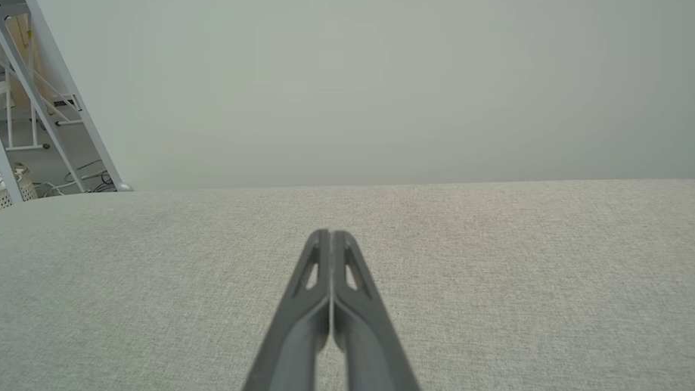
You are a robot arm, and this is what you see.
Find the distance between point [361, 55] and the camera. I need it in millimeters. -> About 588 mm
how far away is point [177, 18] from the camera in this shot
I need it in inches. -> About 23.8 in
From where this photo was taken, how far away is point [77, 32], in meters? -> About 0.650 m
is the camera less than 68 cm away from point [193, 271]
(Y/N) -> Y
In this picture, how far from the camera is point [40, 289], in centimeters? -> About 32.8 cm
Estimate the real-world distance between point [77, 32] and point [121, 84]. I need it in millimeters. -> About 116 mm
